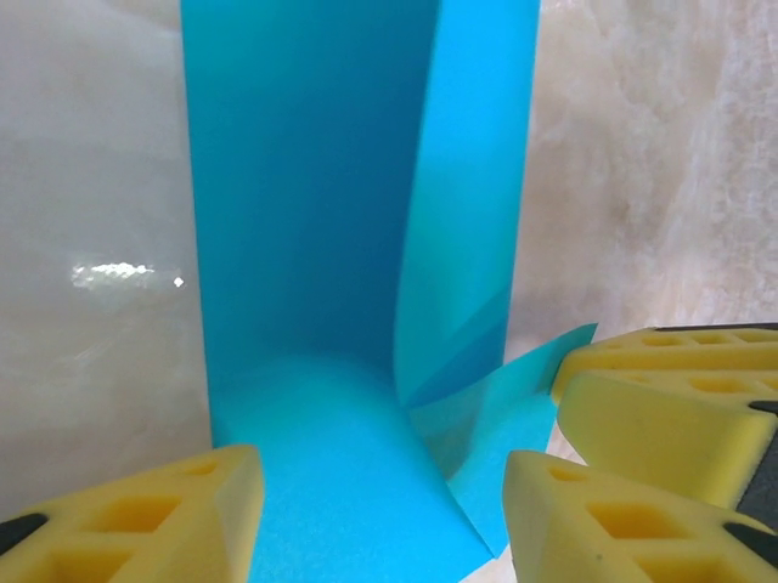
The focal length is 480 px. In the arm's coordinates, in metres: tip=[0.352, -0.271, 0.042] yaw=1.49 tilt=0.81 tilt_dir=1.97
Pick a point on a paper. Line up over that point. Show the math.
Paper: pixel (304, 242)
Spot straight below the gripper: (309, 430)
Gap right in the image ≈ -0.001 m
Gap up in the image ≈ 0.044 m
Image right, in the arm's axes = (cos(yaw), sin(yaw)) = (cos(1.49), sin(1.49)) = (0.081, 0.997)
Image up, in the arm's axes = (-sin(yaw), cos(yaw)) = (-0.997, 0.081)
Move = gap right × image right + gap up × image up = -0.001 × (0.081, 0.997) + 0.044 × (-0.997, 0.081) = (-0.044, 0.003) m
New position = tip + move = (0.352, -0.271) + (-0.044, 0.003) = (0.308, -0.268) m
Distance to move = √((-0.044)² + 0.003²) = 0.044 m
Lined up before the move (within 0.02 m)? 0.044 ≥ 0.02, so no
